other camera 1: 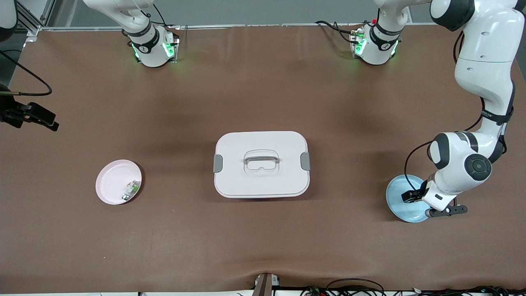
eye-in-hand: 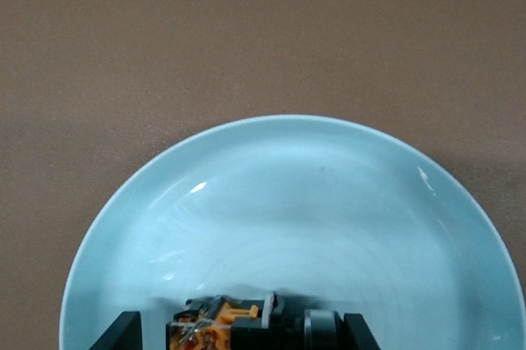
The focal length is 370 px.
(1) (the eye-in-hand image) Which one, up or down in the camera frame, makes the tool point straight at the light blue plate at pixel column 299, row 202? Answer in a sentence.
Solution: The gripper, to aim squarely at the light blue plate at pixel column 299, row 202, must move in the image up.
